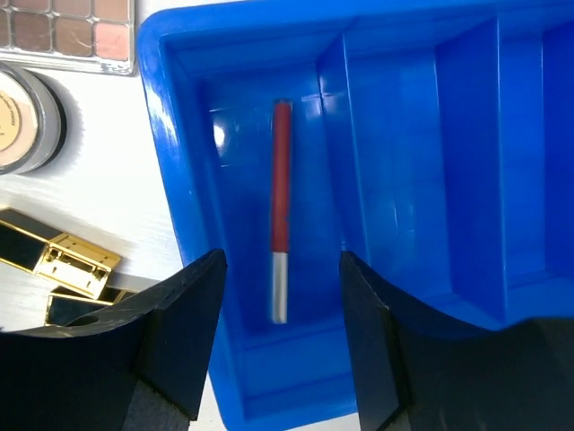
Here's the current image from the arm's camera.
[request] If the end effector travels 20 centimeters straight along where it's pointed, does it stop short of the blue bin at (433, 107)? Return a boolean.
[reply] False
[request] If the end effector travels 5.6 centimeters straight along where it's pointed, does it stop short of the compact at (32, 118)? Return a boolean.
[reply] True
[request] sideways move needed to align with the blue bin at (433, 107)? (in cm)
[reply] Roughly 10.0 centimeters right.
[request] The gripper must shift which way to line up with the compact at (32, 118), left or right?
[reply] I'd say left.
